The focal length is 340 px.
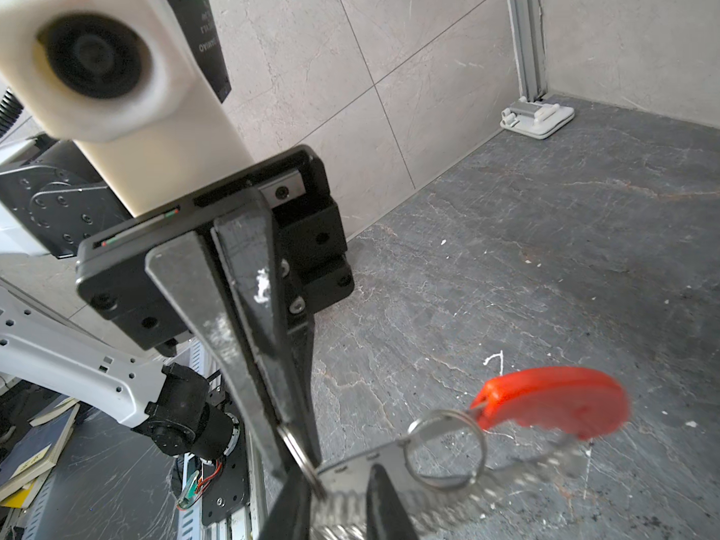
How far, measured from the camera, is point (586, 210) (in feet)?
1.547

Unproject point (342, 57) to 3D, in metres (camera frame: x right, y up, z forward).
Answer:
(-0.033, 0.334, 0.590)

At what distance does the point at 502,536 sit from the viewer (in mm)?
297

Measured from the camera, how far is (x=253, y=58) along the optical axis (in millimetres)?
547

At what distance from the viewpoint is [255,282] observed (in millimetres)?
107

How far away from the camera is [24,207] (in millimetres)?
187

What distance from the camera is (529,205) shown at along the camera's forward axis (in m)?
0.522

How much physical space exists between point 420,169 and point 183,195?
662 mm

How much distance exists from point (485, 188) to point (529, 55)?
28.3 cm

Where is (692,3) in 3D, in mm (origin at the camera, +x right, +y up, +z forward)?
(388, 292, 445)

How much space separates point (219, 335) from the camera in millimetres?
102

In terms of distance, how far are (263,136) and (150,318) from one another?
535 millimetres

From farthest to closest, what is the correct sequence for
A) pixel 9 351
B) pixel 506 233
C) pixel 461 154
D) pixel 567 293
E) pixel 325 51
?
pixel 461 154
pixel 325 51
pixel 506 233
pixel 567 293
pixel 9 351

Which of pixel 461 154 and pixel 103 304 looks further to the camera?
pixel 461 154

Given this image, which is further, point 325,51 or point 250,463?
point 325,51

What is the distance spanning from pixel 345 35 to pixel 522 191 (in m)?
0.369

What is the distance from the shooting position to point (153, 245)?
0.114m

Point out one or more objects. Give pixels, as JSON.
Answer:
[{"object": "keyring", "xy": [552, 400]}]
